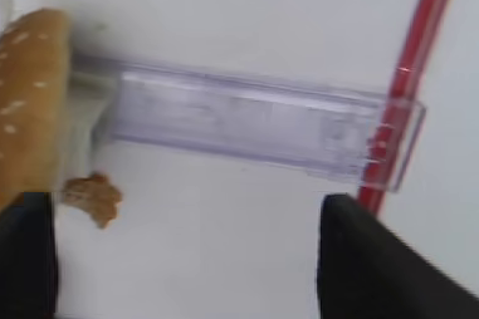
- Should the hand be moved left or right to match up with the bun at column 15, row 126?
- left
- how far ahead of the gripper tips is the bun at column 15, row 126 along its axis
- approx. 4.8 centimeters
